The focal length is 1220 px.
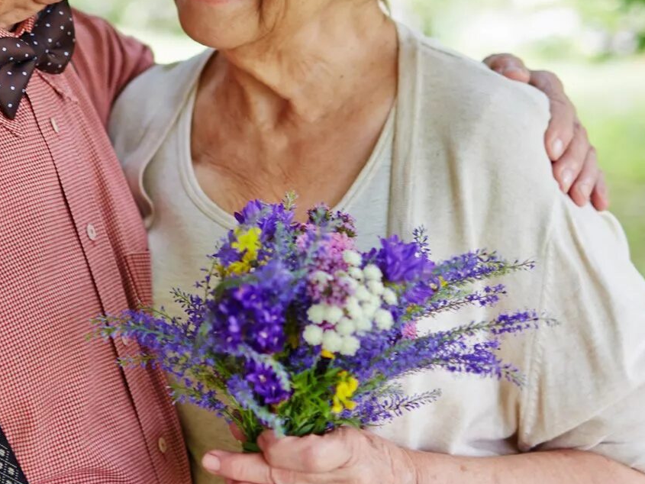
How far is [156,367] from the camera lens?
2150 millimetres

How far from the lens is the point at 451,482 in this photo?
199cm

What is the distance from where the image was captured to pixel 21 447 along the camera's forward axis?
1.84 metres

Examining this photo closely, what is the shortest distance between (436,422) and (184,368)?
61 centimetres

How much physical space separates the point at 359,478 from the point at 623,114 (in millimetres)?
12291

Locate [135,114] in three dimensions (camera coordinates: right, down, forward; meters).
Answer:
(-0.39, -0.26, 2.49)

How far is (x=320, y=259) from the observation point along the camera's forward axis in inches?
60.0

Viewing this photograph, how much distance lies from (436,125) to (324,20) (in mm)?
307

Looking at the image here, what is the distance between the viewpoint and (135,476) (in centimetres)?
200

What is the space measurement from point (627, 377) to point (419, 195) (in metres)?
0.43

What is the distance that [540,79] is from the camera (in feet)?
7.99

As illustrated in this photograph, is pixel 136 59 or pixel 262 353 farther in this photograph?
pixel 136 59

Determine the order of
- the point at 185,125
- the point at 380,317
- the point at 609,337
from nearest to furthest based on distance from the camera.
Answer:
the point at 380,317 < the point at 609,337 < the point at 185,125

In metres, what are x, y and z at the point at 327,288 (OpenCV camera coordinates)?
(0.00, 0.05, 1.50)

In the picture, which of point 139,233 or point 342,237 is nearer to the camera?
point 342,237

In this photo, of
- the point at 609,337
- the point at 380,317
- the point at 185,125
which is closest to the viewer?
the point at 380,317

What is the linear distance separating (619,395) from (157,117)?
3.32ft

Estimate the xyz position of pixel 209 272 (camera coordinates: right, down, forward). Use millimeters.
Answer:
(-149, 39, 1601)

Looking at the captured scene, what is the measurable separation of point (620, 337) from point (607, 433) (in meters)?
0.19

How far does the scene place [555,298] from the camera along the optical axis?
6.67 feet

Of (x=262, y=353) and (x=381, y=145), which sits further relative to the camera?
(x=381, y=145)

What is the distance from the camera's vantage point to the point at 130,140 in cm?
245

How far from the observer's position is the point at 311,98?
2.28m
